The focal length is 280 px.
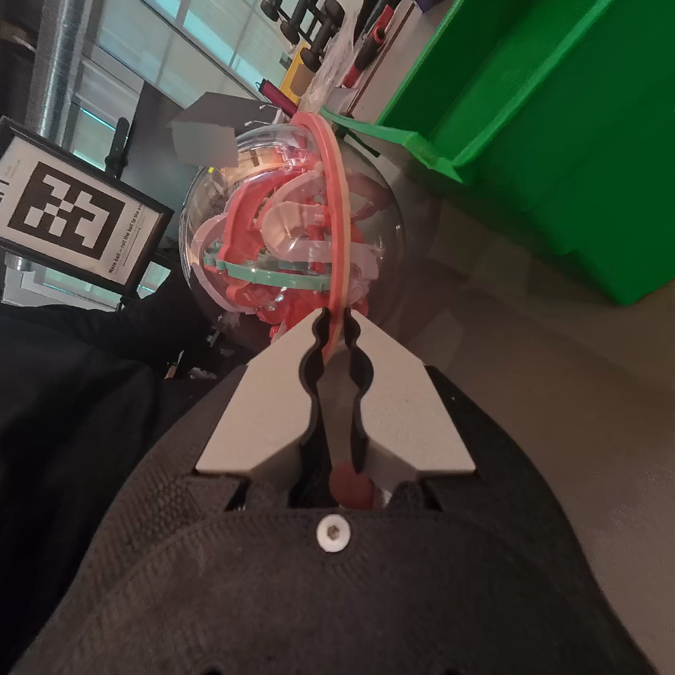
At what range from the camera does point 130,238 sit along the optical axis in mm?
672

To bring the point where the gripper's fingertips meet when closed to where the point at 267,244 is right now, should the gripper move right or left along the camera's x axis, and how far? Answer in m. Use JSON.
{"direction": "left", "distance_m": 0.036}

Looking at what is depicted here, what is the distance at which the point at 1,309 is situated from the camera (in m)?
0.326

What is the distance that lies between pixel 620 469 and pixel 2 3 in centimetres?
514.5

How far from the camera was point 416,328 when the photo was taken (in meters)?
0.199

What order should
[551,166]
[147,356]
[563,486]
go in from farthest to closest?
[147,356] > [563,486] > [551,166]

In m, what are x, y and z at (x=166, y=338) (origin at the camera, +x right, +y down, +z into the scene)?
(-0.288, 0.001, 0.477)

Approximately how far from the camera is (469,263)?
0.184 meters

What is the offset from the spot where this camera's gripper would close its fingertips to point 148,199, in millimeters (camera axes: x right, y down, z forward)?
(-460, -322, 538)

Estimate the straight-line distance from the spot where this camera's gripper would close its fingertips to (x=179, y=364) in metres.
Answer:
0.513

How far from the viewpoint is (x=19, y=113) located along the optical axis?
3.290 m

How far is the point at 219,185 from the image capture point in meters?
0.160

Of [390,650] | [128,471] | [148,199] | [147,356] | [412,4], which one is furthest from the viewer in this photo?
[148,199]

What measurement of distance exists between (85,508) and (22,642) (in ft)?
0.234

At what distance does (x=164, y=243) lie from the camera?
3.998 feet

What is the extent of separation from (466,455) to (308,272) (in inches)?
4.36

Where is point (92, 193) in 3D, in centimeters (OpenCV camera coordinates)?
(-54.6, -32.1, 63.2)

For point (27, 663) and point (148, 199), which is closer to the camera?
point (27, 663)

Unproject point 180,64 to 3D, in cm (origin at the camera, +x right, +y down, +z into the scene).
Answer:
(-210.2, -365.6, 379.2)

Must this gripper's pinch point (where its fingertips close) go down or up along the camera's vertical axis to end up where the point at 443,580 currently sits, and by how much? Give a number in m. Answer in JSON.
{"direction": "down", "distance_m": 0.053}

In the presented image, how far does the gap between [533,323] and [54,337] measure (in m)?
0.448

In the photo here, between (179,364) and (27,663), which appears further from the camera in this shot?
(179,364)

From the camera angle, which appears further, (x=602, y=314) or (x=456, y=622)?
(x=602, y=314)

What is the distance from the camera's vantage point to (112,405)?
0.282 m

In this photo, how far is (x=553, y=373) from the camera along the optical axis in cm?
12.2

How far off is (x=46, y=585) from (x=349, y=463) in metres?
0.218

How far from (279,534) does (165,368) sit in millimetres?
560
